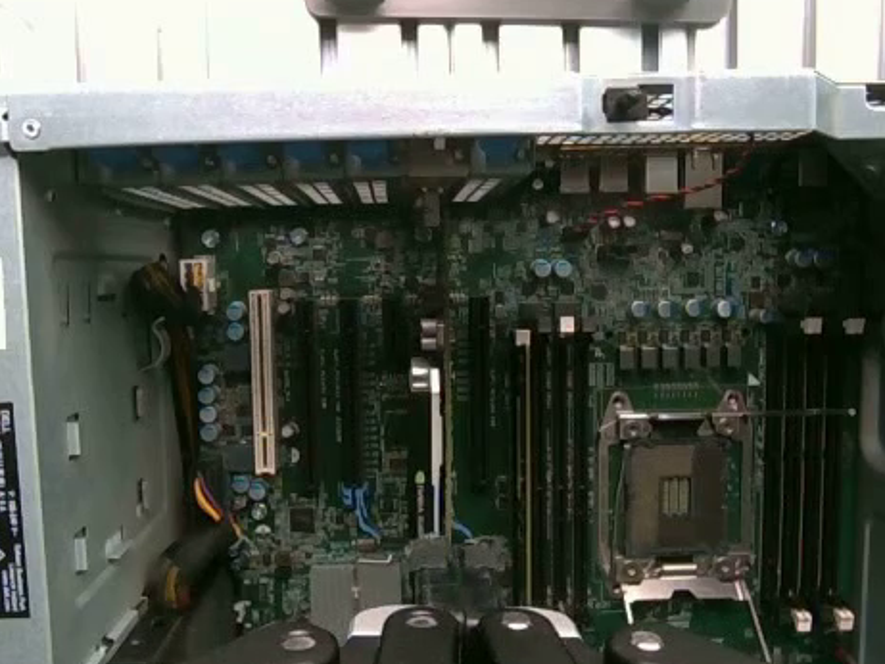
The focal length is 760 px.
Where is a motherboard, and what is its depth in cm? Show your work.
Pixel: (563, 392)
Edge pixels: (198, 419), (854, 414)
Size in pixels = √((854 − 198)² + (419 − 414)²) = 656 px
Actual size ≈ 31.7 cm
Distance = focal length × actual size / size in pixels = 760 × 31.7 / 656 = 36.7 cm
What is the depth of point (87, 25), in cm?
36.5
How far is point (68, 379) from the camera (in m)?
0.24
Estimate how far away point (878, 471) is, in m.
0.36
